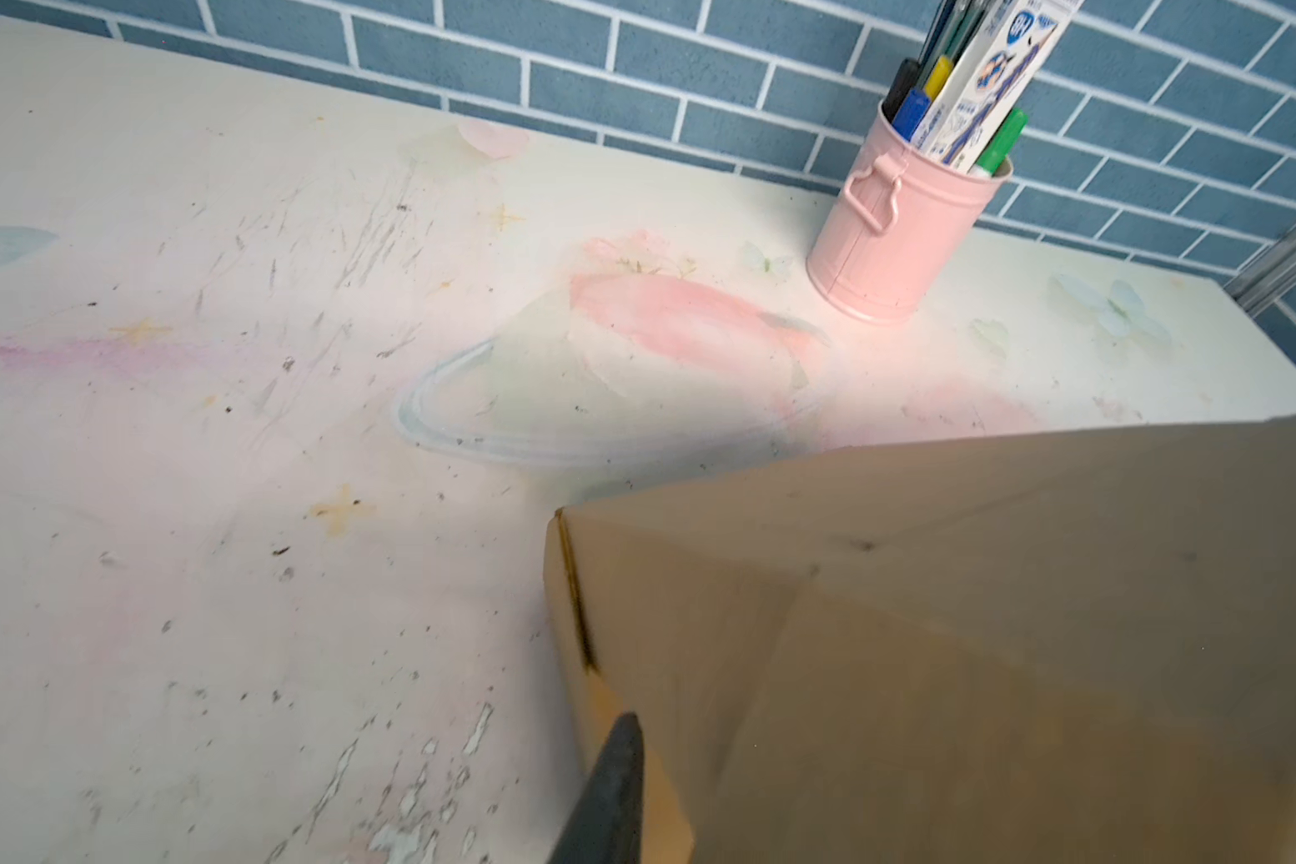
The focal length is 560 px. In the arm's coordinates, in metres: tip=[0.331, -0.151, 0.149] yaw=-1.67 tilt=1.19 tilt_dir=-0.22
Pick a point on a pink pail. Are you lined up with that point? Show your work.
Pink pail: pixel (902, 235)
Going straight down, the gripper lands at: (569, 840)
Error right in the image ≈ 0.173 m
Error up in the image ≈ 0.306 m
Image right, in the arm's axes = (cos(yaw), sin(yaw)) = (cos(-1.67), sin(-1.67)) = (-0.099, -0.995)
Image up, in the arm's axes = (-sin(yaw), cos(yaw)) = (0.995, -0.099)
Move = error right * image right + error up * image up = 0.173 * (-0.099, -0.995) + 0.306 * (0.995, -0.099) = (0.287, -0.202) m
Target = tip + move = (0.331, -0.151) + (0.287, -0.202) = (0.618, -0.353) m
Length of the move = sqrt(0.287^2 + (-0.202)^2) = 0.351 m
Lined up (within 0.02 m)? 0.351 >= 0.02, so no
